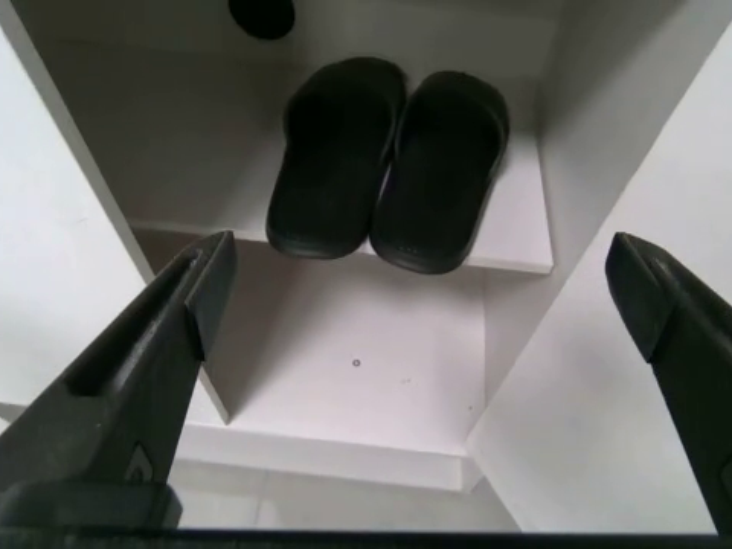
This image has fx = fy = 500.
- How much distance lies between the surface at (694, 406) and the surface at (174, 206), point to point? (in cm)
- 33.5cm
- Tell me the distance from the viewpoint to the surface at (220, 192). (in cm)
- 35.9cm
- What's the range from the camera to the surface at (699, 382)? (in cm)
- 8.6cm
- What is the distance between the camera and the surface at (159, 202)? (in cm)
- 35.3cm
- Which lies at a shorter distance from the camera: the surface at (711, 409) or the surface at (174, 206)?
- the surface at (711, 409)
